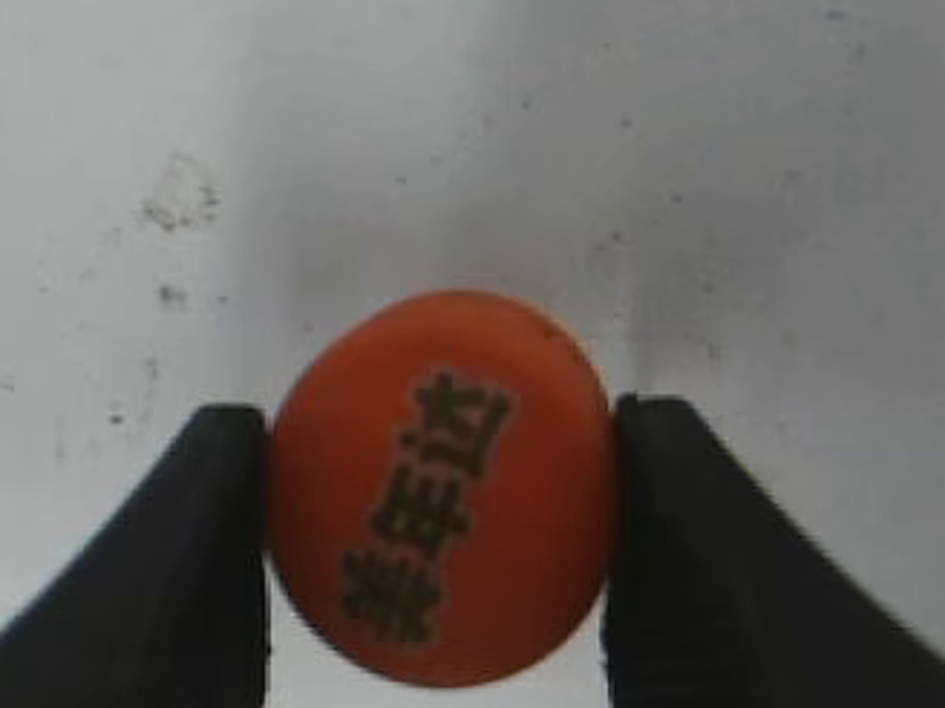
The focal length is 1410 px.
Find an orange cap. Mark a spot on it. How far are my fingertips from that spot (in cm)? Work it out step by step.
Where the fingertips would meet: pixel (445, 516), depth ≈ 12.1 cm
Orange cap: pixel (442, 505), depth ≈ 10.4 cm
Forward = object depth − fingertip depth = 10.4 − 12.1 = -1.7 cm
Right of the fingertips ≈ 0.0 cm
Down from the fingertips ≈ -0.4 cm
Distance = √(forward² + right² + down²) = √((-1.7)² + 0.0² + (-0.4)²) = 1.7 cm
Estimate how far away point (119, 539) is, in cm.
9.4
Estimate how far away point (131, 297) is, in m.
0.14
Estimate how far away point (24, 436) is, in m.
0.15
